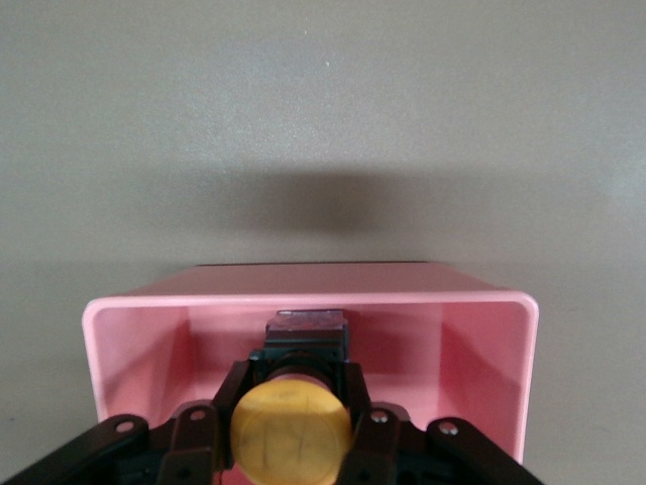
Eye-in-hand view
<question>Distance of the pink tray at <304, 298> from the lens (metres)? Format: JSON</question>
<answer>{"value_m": 0.120}</answer>
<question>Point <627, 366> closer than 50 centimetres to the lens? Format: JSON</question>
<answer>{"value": true}</answer>
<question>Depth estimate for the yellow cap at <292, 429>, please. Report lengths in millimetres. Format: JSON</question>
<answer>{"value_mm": 113}</answer>
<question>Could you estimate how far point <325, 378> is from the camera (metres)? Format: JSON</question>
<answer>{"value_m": 0.131}</answer>
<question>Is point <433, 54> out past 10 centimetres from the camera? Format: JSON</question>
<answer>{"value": true}</answer>
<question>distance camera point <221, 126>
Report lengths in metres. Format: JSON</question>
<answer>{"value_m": 0.175}</answer>
